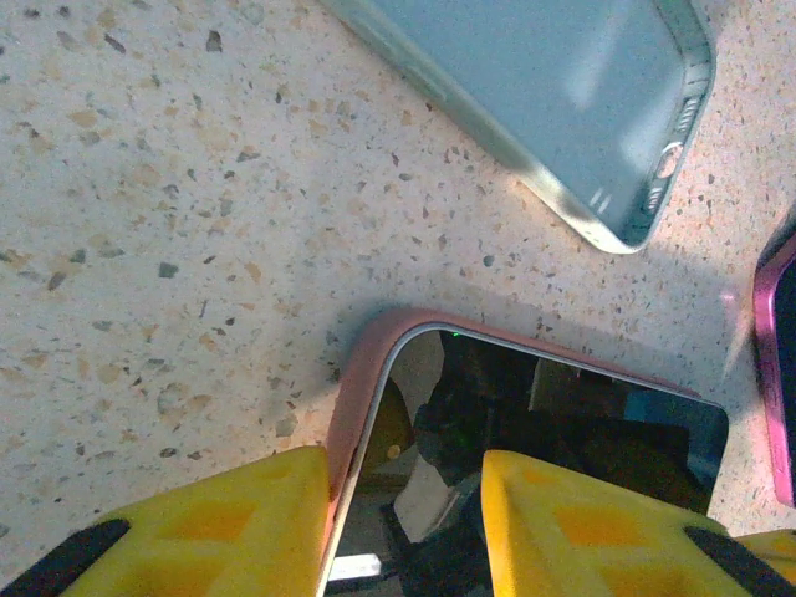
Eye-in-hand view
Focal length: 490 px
In the wrist camera image, does the gripper need to move up or down to point straight at the pink case located at (355, 386)?
=> up
How would the gripper need to translate, in its own coordinates, for its tips to touch the pale blue case located at (560, 100)? [inches]
=> 1.6 inches to the right, then 2.4 inches up, then 2.7 inches forward
Which way must you shift to be aligned with the pink case located at (355, 386): left or right?
=> left
how far forward along the gripper's pointing direction is the pink case located at (355, 386) relative to the finger tips
[inches]
=> about 0.5 inches
